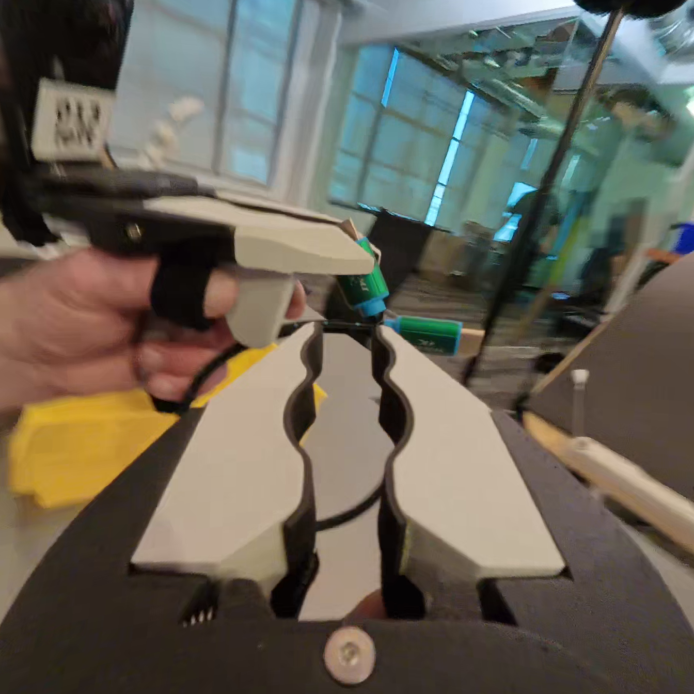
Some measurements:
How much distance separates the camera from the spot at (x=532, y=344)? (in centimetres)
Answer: 462.8 centimetres
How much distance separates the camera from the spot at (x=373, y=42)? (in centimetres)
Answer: 442.2 centimetres
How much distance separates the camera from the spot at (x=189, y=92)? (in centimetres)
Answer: 456.7 centimetres
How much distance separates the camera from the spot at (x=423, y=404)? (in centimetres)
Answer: 9.6 centimetres
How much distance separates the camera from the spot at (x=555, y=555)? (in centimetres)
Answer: 6.3 centimetres
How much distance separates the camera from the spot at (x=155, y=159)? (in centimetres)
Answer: 207.7 centimetres
